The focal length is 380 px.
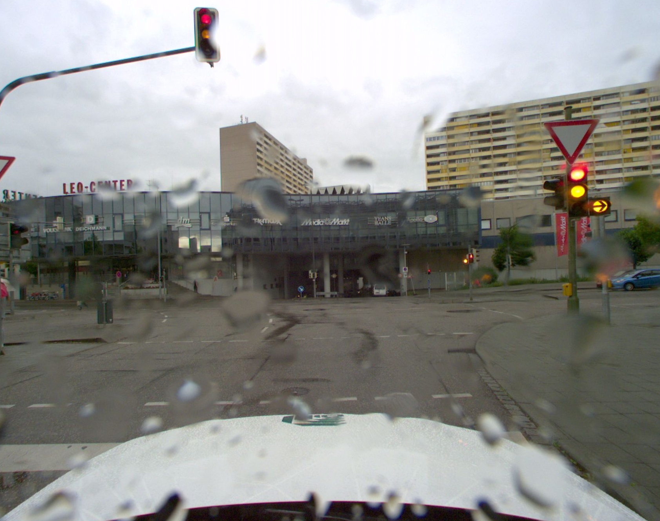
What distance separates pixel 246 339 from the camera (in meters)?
9.34

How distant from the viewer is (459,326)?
10685 millimetres

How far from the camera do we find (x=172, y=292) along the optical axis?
44.0m

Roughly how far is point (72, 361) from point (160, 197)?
38682 millimetres

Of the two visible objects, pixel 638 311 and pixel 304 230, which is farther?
pixel 304 230

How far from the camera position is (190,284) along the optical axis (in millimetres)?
46937

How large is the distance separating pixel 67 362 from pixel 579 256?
50.6 meters

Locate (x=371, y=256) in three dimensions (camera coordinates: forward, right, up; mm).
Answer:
(57366, 6112, 515)

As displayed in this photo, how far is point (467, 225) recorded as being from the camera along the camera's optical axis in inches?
1856

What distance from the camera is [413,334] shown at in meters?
9.49

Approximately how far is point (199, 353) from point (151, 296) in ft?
124

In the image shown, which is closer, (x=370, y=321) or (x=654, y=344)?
(x=654, y=344)

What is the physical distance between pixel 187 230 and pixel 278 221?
34.8 ft

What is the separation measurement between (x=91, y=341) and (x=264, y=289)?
43815mm

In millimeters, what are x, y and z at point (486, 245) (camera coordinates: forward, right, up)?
(53294, 21243, 2016)

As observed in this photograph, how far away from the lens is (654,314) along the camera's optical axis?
12060mm

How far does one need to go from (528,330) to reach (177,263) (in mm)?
44400

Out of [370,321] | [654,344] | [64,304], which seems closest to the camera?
[654,344]

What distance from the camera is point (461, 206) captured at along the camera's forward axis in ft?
155

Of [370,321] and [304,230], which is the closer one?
[370,321]

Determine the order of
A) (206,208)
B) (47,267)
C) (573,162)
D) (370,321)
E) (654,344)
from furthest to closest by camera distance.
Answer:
(47,267)
(206,208)
(370,321)
(654,344)
(573,162)

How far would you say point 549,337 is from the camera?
27.8ft

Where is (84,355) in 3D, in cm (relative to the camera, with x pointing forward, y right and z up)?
(751, -509, -195)
